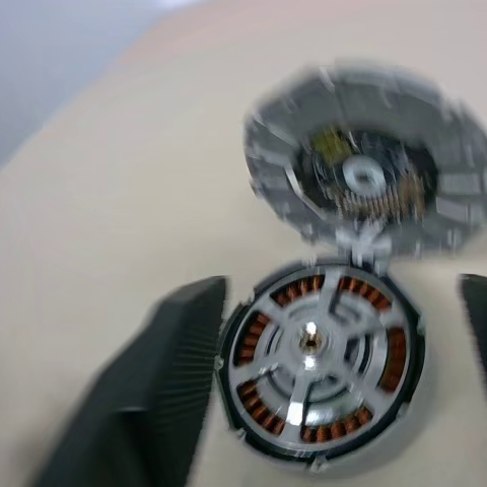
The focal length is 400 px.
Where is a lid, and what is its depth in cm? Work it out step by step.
Pixel: (374, 167)
Endpoints: (282, 87), (465, 240)
Size in the image = sqrt((465 - 282)^2 + (240 - 87)^2) = 239 px
Physical size ≈ 9.6 cm
Distance from the camera = focal length * physical size / size in the image = 400 * 9.6 / 239 = 16.1 cm
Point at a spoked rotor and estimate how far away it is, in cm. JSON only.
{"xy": [311, 349], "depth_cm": 15.8}
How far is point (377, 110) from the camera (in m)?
0.144
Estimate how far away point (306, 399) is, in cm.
14.8
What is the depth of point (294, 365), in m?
0.156
